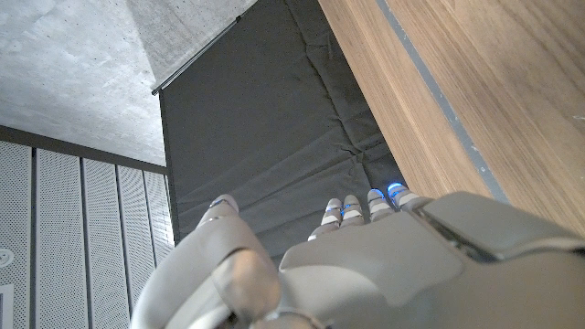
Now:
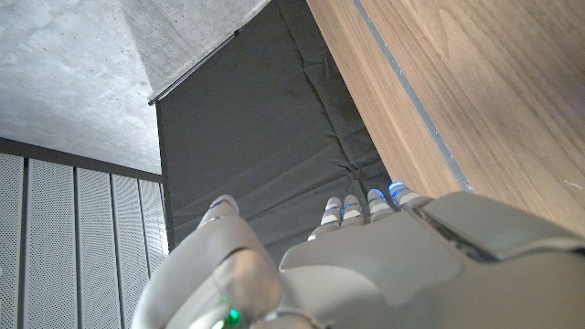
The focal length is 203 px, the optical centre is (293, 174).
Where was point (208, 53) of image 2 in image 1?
[210, 40]
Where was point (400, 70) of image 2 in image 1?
[405, 34]
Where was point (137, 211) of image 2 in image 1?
[142, 203]
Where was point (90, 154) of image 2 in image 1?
[96, 145]
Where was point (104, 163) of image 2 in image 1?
[109, 154]
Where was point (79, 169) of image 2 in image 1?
[85, 160]
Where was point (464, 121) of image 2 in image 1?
[472, 73]
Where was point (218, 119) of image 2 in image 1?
[220, 106]
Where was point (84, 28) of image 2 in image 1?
[86, 15]
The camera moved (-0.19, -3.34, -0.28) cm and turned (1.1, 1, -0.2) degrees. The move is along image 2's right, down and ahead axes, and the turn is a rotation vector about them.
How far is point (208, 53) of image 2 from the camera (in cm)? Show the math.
Match in image 1: (210, 40)
Lens distortion: small, but non-square pixels can throw off triangulation
Depth by eye ≈ 97.2 cm
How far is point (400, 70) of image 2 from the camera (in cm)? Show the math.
Match in image 1: (405, 34)
Lens distortion: small, but non-square pixels can throw off triangulation
Depth by eye ≈ 26.4 cm
